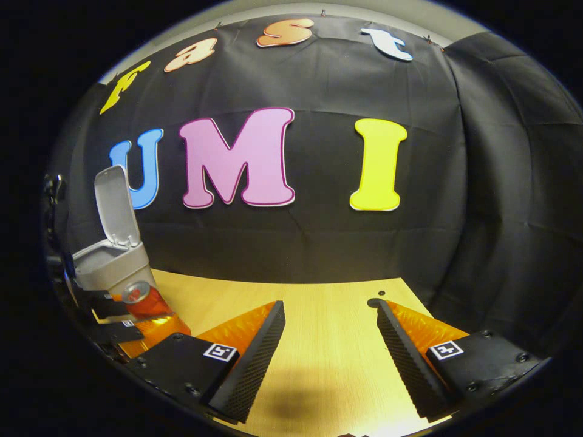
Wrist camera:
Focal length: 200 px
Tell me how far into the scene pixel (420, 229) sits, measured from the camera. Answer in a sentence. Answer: That's 0.528 m.
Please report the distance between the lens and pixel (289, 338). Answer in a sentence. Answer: Pixel (289, 338) sits about 0.381 m away.
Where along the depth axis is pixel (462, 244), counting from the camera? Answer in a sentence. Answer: I'd say 0.490 m.
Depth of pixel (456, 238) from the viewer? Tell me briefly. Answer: Roughly 0.521 m from the viewpoint.
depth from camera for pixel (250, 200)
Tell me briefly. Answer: Approximately 0.532 m.
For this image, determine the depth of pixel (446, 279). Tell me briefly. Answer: 0.542 m, roughly.
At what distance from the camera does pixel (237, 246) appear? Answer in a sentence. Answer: Pixel (237, 246) sits about 0.599 m away.
